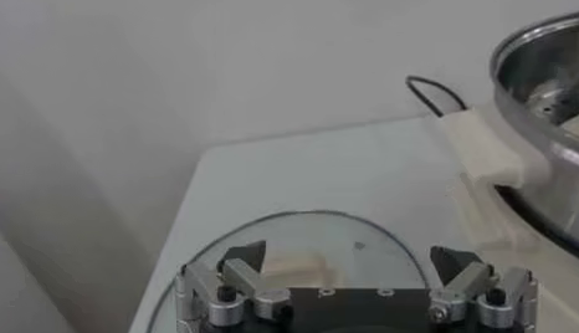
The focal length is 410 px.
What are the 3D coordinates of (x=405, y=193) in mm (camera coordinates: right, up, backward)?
(149, -34, -513)

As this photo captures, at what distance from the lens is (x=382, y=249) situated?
44.2cm

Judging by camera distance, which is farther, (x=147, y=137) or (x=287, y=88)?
(x=147, y=137)

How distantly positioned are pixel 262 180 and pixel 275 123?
12.5 cm

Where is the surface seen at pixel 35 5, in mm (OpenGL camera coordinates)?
(-349, 223, -588)

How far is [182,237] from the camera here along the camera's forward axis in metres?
0.527

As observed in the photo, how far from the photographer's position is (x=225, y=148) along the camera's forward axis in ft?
2.266

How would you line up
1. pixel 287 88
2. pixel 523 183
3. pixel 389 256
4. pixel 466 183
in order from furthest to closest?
pixel 287 88, pixel 389 256, pixel 466 183, pixel 523 183

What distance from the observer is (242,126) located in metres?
0.683

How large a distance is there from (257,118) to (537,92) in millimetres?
430

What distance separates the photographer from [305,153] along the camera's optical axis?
631 mm

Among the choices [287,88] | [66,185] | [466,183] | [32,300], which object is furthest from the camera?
[66,185]

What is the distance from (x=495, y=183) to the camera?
0.766 ft

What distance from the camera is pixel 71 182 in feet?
2.455

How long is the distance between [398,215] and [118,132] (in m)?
0.473

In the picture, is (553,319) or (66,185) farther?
(66,185)

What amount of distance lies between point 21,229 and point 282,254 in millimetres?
598

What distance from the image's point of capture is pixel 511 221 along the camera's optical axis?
0.871 ft

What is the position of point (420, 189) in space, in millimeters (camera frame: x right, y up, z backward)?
(169, -29, -513)

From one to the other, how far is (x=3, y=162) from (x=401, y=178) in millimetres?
658

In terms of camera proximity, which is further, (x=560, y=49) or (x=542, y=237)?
(x=560, y=49)

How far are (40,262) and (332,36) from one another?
72.0cm

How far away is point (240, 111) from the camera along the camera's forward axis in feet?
2.191
